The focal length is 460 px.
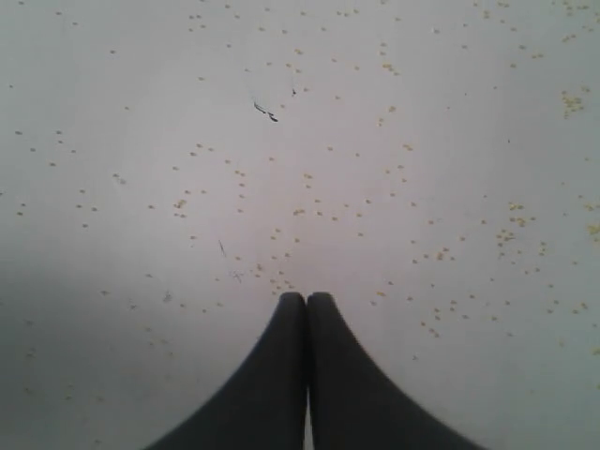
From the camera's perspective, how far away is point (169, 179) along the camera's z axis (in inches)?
8.96

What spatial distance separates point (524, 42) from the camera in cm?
22.0

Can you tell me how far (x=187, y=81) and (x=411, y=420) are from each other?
20.0cm

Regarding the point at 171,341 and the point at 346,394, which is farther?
the point at 171,341

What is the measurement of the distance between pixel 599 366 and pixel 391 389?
0.190m

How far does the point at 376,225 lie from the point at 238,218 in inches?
2.63

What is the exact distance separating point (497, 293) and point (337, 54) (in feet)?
0.448

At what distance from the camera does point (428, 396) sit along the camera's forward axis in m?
0.218

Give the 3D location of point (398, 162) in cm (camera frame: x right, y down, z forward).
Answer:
(4.8, -2.0, 22.1)

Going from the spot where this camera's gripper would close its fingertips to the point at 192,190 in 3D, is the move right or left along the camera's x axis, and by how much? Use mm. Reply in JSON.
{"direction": "left", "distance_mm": 54}

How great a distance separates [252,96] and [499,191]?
12.6 cm

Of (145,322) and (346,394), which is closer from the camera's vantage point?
(346,394)

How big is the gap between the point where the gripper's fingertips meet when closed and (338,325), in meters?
0.025

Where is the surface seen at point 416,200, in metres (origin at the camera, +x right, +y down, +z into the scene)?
(0.056, -0.002, 0.221)

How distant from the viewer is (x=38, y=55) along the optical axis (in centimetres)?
23.3

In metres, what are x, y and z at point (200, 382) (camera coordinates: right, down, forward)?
(-0.048, 0.086, 0.225)

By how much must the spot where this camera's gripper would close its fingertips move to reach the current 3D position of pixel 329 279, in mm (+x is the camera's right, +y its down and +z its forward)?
(13, 5, 102)

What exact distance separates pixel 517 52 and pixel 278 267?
15.2 centimetres

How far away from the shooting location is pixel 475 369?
0.217 metres

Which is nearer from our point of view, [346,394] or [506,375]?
[346,394]

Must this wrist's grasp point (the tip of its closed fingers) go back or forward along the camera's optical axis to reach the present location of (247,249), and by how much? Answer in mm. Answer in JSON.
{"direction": "forward", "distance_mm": 105}

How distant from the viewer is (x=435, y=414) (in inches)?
8.57

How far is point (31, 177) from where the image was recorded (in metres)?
0.231

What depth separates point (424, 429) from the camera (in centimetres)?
6.3

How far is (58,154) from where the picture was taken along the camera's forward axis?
0.231 metres
